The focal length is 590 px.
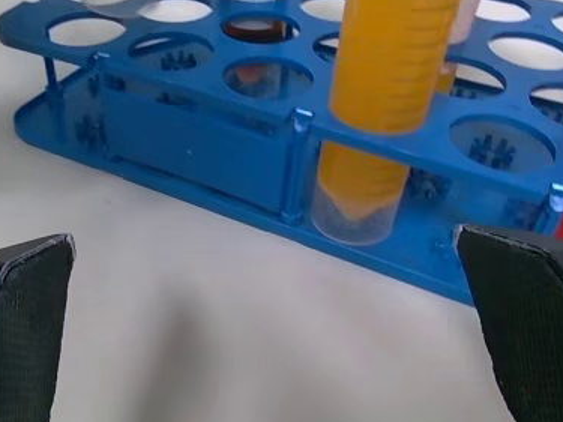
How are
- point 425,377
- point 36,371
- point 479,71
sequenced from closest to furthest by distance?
point 36,371, point 425,377, point 479,71

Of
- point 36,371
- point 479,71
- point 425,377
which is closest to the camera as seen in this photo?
point 36,371

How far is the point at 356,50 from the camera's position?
16.0cm

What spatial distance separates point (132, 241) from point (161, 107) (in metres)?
0.044

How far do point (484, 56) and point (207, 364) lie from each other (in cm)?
14.6

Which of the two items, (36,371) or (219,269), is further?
(219,269)

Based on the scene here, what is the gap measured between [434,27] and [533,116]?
0.052 m

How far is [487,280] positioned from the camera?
3.84 inches

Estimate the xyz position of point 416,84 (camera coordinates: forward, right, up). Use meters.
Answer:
(0.163, 0.035, 0.033)

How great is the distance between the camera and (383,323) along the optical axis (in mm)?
171

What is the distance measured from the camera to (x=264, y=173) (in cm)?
18.9

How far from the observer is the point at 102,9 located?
209mm

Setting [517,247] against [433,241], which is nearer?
[517,247]

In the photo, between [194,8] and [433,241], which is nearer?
[433,241]

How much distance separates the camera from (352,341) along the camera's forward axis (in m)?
0.163

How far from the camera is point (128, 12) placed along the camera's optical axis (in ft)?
0.694

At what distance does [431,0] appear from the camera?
14.8 centimetres

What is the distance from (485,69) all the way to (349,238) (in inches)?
3.12

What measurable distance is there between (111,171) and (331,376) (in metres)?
0.109

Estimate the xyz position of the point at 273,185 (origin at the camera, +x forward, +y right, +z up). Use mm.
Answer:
(189, -3, 8)

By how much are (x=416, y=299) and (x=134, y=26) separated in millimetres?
134

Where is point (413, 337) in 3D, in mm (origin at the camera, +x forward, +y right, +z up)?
(168, 36, -35)

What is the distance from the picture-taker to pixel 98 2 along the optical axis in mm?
206
